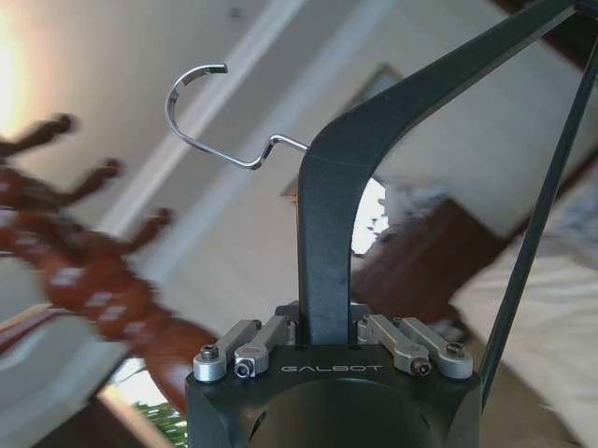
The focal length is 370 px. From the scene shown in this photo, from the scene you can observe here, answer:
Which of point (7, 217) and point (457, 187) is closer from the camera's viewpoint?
point (7, 217)

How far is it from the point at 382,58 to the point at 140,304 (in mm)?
3113

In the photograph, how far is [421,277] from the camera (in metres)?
2.616

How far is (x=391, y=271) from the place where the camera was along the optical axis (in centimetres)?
265.5

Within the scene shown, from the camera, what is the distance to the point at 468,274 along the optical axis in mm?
2600

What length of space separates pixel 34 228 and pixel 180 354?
18.1 centimetres

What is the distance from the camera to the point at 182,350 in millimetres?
343

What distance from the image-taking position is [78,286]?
0.342m

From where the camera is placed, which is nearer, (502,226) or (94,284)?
(94,284)

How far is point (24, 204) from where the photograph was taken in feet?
1.139

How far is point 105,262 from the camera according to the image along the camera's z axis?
13.96 inches

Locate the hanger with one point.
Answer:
[329, 214]

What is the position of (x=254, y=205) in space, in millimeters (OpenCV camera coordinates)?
(-416, -215, 3307)

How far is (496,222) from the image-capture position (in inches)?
114.63

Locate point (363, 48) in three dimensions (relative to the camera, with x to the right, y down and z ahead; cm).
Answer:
(51.6, -149.5, 300.6)

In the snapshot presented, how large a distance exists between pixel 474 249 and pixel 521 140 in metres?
0.970

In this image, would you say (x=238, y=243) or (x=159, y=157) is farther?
(x=238, y=243)

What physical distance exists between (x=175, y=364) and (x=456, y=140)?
303.4cm
